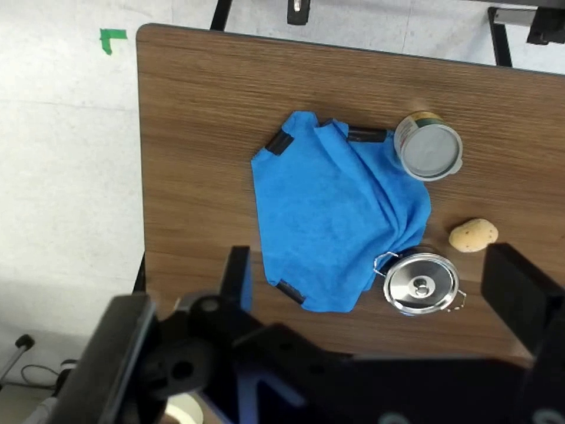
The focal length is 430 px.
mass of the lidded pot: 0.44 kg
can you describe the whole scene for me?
a wooden-looking table is seen from above with a blue cloth lying on it, and the cloth has a few black strips along its edges. to the right of the cloth are a can, a potato-like object and a small silver pot with a lid. dark gripper parts fill the bottom of the view, and a pale tiled floor shows around the table.
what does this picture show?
it's a top-down view of a brown table with a blue cloth, a can, a small lidded pot and a potato-like item on it, with a dark gripper in the foreground.
So how far away from us is the towel at (332, 218) in this picture? In inches, please.
23.3 inches
Please tell me the depth of the surface at (184, 165) as seen from the camera. In inches, please.
23.1 inches
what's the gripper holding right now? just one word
nothing
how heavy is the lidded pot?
the lidded pot is 0.44 kg.
